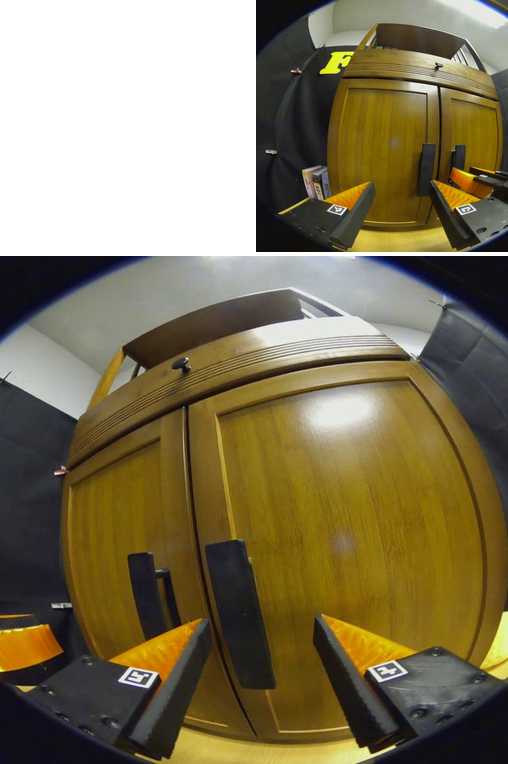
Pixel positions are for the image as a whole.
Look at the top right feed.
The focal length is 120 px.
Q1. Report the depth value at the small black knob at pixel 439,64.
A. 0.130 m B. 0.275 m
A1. B.

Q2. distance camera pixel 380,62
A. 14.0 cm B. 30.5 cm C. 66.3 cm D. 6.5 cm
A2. B.

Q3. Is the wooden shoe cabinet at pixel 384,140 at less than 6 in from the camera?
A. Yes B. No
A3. B.

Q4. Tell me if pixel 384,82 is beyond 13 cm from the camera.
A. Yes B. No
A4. A.

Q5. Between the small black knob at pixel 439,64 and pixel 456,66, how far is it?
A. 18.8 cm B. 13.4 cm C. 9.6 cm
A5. C.

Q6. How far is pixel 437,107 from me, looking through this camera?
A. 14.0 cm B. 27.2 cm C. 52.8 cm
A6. B.

